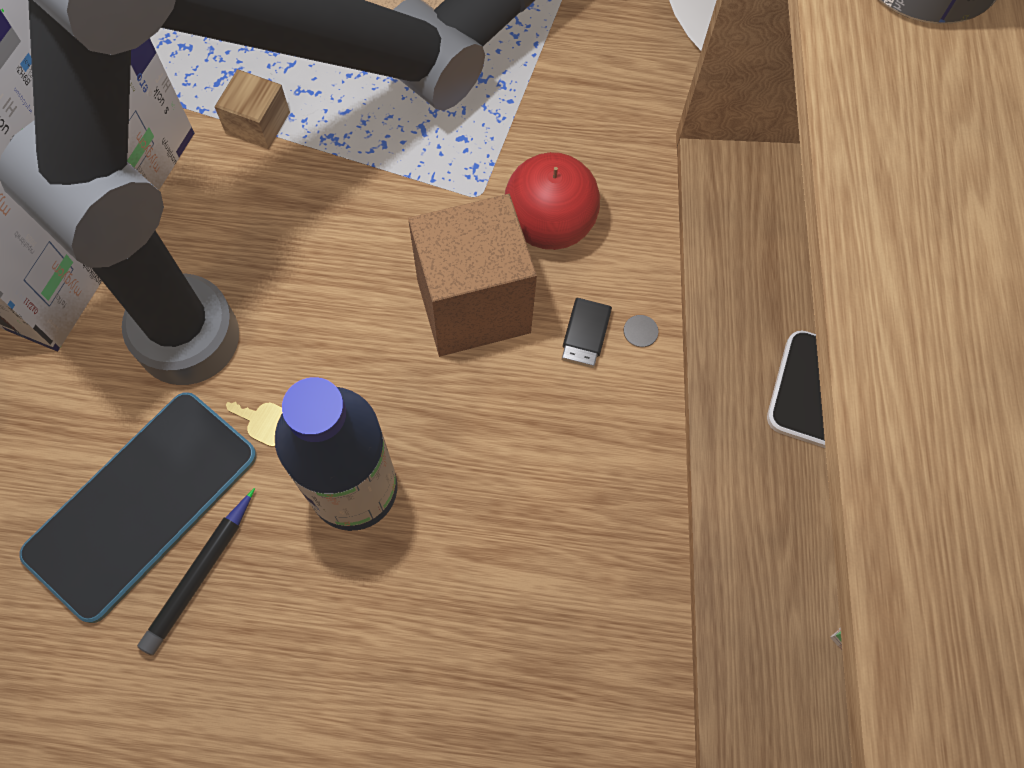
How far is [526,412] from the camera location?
655mm

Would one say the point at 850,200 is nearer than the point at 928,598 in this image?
No

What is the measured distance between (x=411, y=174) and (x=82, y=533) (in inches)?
13.08

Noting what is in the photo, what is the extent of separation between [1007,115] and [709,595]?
1.053 ft

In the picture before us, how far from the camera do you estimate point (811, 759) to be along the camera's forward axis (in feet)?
1.869

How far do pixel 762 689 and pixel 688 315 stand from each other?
24.6 cm

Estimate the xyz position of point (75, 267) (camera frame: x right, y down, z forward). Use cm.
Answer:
(-28.8, -7.7, 64.5)

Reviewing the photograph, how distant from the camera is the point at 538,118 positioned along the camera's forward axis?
0.738 meters

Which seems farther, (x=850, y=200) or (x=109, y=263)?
(x=109, y=263)

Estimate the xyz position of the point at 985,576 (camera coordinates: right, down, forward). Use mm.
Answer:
(166, 67, 343)

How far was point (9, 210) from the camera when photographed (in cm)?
56.2

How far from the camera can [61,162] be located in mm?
454

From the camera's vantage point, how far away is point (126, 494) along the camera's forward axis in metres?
0.620

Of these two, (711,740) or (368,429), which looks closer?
(368,429)

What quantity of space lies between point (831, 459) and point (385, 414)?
1.157ft

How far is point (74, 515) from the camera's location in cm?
61.5

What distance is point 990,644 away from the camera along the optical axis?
0.334 m
